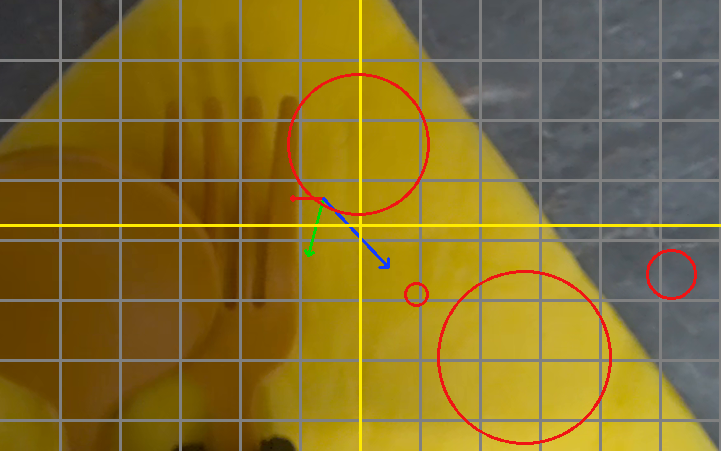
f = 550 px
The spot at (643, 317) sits 4.9 inches from the camera.
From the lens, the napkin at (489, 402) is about 4.5 inches away.
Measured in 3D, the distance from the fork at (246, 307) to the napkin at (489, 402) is 2.0 inches.
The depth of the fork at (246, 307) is 3.5 inches.
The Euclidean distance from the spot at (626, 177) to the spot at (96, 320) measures 3.7 inches.
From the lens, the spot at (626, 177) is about 4.4 inches away.
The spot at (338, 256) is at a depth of 3.8 inches.
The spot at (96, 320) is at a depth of 3.0 inches.
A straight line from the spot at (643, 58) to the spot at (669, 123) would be 0.5 inches long.
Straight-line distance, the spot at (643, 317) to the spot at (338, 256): 2.5 inches.
